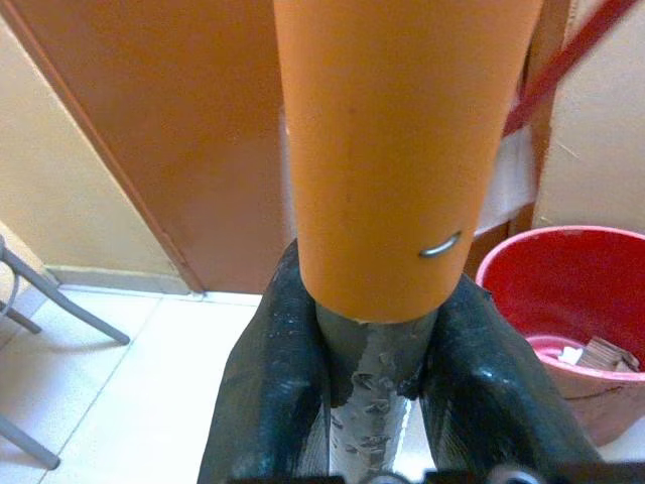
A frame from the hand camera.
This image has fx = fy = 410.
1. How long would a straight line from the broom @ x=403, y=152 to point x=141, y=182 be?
100.5 centimetres
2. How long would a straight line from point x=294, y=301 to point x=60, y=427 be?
111.2 centimetres
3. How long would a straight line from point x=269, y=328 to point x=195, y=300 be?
109.1 centimetres
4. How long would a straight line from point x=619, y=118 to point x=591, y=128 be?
3.3 centimetres
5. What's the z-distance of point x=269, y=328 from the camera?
6.4 centimetres
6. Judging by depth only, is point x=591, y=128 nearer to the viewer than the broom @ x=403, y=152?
No
